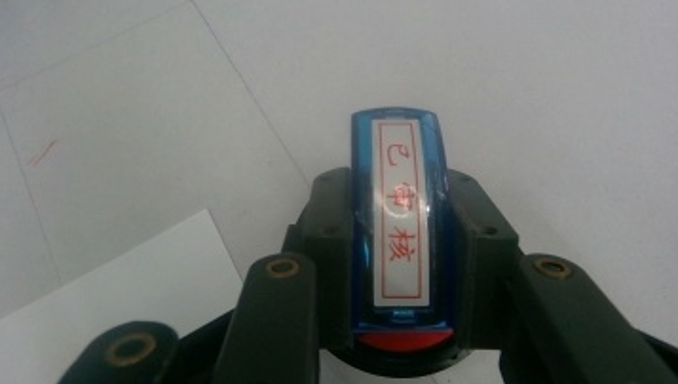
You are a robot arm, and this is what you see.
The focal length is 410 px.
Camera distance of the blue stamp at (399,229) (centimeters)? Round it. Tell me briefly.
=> Somewhere near 8 cm.
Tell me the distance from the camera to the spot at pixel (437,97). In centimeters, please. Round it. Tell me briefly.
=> Around 16 cm.
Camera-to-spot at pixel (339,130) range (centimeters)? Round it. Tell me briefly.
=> The spot at pixel (339,130) sits about 16 cm away.
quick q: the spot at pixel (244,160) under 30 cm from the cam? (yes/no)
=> yes
